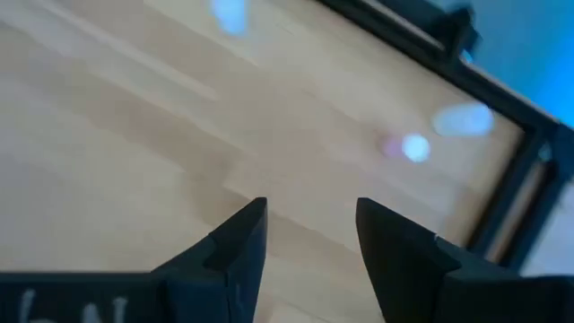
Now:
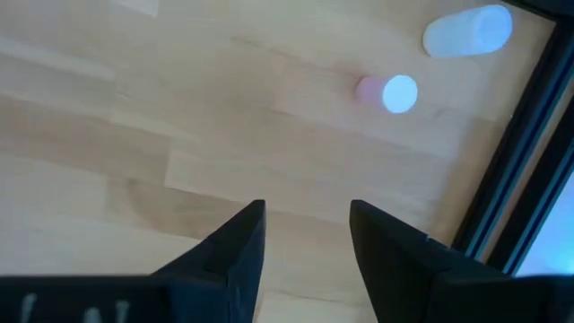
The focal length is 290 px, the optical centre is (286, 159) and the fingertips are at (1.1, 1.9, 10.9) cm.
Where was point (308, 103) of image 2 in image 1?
[344, 145]
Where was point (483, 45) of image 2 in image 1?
[473, 130]
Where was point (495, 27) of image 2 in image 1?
[481, 119]
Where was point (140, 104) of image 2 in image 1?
[223, 119]
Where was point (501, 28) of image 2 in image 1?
[485, 120]
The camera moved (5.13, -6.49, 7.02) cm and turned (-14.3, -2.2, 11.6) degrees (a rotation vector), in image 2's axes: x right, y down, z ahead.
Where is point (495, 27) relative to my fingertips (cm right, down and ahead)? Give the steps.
Same point in image 1: (481, 119)
Lens distortion: small
Corrected for the turn = (481, 119) rotated by (14.3, 2.2, -11.6) degrees = (495, -7)
Parallax in y = -7 − 27 = -34 px
Pixels from centre = -7 − 159 = -166 px
Depth = (focal length × move down − pixels from centre × move ahead) ÷ parallax = (290 × (-6.49) − (-166) × 7.02) ÷ (-34) = (-1882.1 − (-1165.32)) ÷ (-34) = -716.78 ÷ (-34) = 21.1 cm
Right of the camera ≈ 15.5 cm
Down from the camera ≈ -9.8 cm
From the fingertips = (right, down, depth) − fingertips = (15.5, -9.8, 21.1) − (1.1, 1.9, 10.9) = (14.4, -11.7, 10.2) cm
Would the fingertips close on that exact spot? no
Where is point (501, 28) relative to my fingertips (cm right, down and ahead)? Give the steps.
Same point in image 1: (485, 120)
Lens distortion: small
Corrected for the turn = (485, 120) rotated by (14.3, 2.2, -11.6) degrees = (499, -7)
Parallax in y = -7 − 28 = -35 px
Pixels from centre = -7 − 159 = -166 px
Depth = (focal length × move down − pixels from centre × move ahead) ÷ parallax = (290 × (-6.49) − (-166) × 7.02) ÷ (-35) = (-1882.1 − (-1165.32)) ÷ (-35) = -716.78 ÷ (-35) = 20.5 cm
Right of the camera ≈ 15.6 cm
Down from the camera ≈ -9.4 cm
From the fingertips = (right, down, depth) − fingertips = (15.6, -9.4, 20.5) − (1.1, 1.9, 10.9) = (14.5, -11.3, 9.6) cm
Would the fingertips close on that exact spot? no
